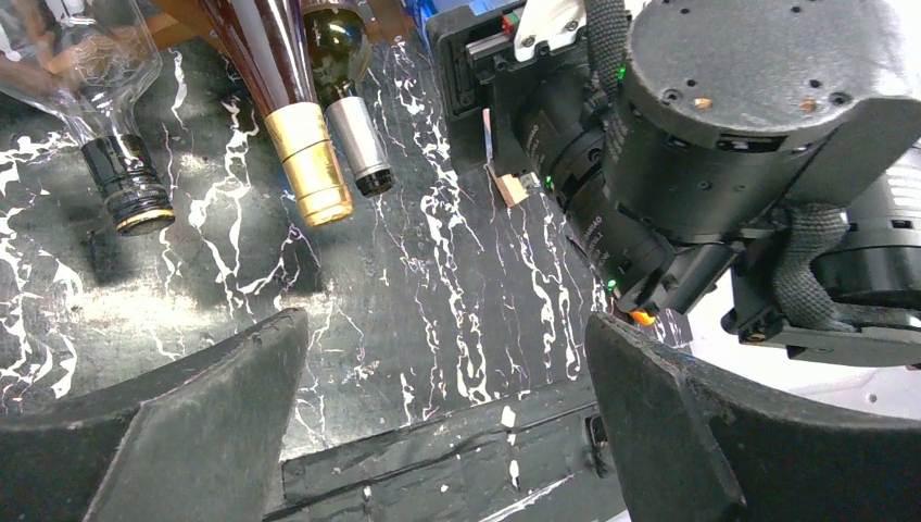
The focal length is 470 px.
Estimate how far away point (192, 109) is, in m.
0.354
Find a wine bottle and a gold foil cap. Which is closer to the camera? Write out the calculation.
Wine bottle: at (333, 24), depth ~ 32.7 cm
Gold foil cap: at (295, 124), depth ~ 24.4 cm
Depths: 24.4 < 32.7
Answer: gold foil cap
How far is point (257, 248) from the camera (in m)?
0.362
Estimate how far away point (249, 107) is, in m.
0.384
